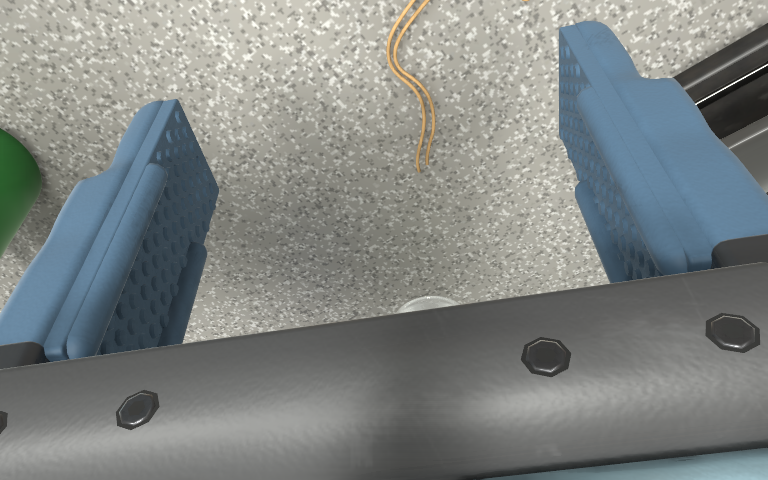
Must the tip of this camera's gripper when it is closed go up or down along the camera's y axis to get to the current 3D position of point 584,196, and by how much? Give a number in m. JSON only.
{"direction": "down", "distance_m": 0.021}

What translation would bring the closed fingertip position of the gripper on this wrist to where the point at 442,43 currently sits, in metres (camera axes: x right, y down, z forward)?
(0.036, -0.083, 0.207)

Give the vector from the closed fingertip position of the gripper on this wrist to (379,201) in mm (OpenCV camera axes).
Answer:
(-1, 3, 282)

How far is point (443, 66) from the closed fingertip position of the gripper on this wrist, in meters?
0.231

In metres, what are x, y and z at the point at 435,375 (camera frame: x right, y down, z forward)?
(0.005, 0.014, 0.063)

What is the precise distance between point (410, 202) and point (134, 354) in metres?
0.366

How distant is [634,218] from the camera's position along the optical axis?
0.092 meters

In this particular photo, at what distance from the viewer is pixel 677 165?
3.67 inches

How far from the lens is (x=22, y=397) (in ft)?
0.232

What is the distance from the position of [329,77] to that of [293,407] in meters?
0.329

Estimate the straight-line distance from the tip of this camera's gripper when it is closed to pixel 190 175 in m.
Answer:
0.046

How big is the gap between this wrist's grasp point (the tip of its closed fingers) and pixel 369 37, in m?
0.221

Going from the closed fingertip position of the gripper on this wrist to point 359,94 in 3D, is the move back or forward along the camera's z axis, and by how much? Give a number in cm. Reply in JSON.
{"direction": "forward", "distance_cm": 22.7}

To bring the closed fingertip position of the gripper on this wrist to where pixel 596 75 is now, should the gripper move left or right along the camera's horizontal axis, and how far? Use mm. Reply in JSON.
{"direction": "right", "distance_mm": 43}

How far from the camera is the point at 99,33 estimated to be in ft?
1.151

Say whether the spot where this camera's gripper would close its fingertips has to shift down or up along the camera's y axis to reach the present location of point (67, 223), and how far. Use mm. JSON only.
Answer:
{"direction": "down", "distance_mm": 27}

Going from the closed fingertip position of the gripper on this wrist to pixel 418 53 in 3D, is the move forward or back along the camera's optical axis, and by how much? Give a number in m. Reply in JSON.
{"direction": "forward", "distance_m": 0.210}

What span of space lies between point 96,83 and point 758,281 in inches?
15.16

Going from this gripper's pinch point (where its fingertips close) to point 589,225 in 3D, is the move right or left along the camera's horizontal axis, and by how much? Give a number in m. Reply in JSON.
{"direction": "right", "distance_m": 0.043}

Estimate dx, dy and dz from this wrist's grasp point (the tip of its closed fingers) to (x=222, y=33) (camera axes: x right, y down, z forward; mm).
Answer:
(-89, -87, 201)
